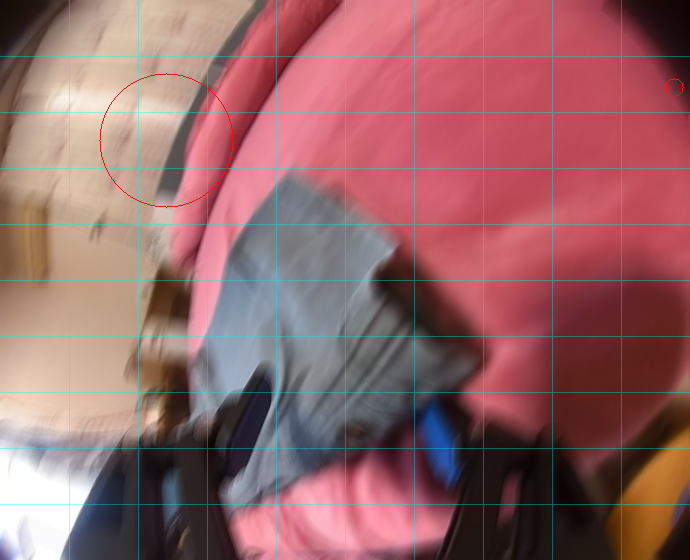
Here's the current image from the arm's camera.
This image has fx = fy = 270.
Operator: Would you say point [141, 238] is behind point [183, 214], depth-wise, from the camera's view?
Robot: Yep
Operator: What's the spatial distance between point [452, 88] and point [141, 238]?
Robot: 2367 mm
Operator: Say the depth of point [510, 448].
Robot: 59 mm
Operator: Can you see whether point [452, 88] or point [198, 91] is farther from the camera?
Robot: Point [198, 91]
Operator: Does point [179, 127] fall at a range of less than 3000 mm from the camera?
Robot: Yep
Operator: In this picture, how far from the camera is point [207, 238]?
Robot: 734 mm
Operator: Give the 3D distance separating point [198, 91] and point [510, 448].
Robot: 1987 mm
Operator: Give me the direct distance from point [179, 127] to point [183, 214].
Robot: 1032 mm
